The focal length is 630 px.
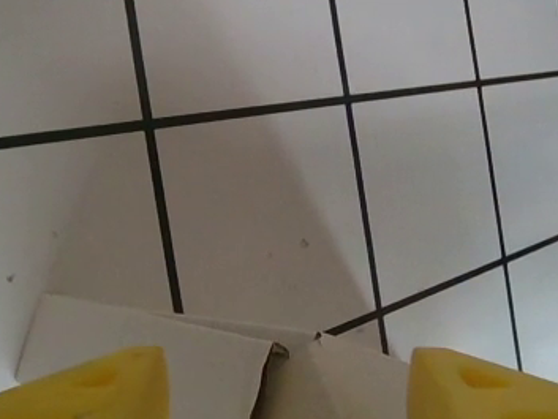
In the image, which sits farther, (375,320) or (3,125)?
(375,320)

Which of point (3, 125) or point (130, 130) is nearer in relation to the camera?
point (3, 125)

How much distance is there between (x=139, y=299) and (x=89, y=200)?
40 mm

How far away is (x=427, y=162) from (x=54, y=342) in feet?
0.664

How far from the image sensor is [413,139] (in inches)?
12.27

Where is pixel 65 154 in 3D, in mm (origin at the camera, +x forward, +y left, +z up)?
(211, 72, 19)

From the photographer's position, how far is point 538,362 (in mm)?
373

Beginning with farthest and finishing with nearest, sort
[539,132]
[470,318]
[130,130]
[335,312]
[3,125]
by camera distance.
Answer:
[539,132]
[470,318]
[335,312]
[130,130]
[3,125]

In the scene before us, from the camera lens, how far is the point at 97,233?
0.714 ft

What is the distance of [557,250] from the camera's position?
15.22 inches

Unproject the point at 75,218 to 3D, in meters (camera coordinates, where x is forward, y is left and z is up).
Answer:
(0.213, 0.069, -0.003)

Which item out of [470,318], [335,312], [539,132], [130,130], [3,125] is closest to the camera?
[3,125]

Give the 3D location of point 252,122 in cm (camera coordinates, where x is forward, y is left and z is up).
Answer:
(25.5, 1.1, 3.6)

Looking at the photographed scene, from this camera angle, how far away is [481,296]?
342mm

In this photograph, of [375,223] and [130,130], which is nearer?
[130,130]

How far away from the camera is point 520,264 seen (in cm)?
36.4

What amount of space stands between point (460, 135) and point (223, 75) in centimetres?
14.8

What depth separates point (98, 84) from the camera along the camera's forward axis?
0.217 meters

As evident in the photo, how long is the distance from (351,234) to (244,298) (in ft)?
0.204

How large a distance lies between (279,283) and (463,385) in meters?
0.187

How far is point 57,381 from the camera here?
3.13 inches

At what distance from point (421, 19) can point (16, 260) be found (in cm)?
22.5

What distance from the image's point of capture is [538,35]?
0.379 m
